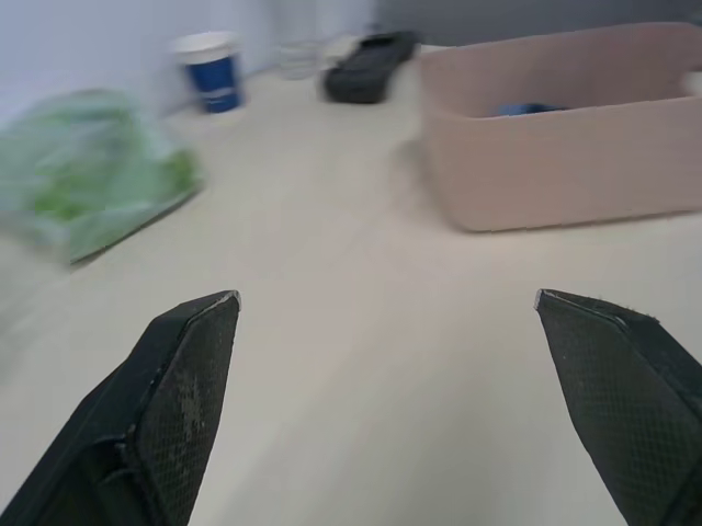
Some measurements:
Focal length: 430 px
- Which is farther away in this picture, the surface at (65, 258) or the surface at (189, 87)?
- the surface at (189, 87)
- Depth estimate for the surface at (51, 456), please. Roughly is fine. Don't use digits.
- six centimetres
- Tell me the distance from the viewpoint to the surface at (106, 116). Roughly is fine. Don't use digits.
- forty centimetres
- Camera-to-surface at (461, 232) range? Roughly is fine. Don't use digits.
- thirty-three centimetres
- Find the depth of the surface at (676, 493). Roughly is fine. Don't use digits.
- six centimetres
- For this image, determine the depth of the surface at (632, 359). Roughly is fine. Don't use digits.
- seven centimetres
